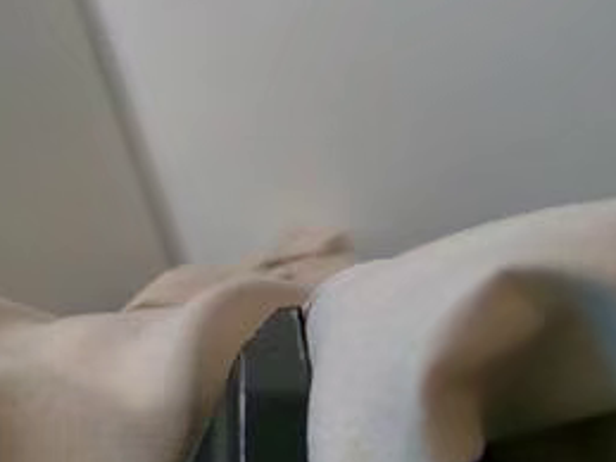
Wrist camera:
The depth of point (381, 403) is 6.7 cm.
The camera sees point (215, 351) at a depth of 9.6 cm.
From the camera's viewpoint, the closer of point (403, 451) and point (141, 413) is point (403, 451).
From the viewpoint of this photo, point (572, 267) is 7.2 cm away.
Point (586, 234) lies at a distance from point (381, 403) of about 2.1 cm.
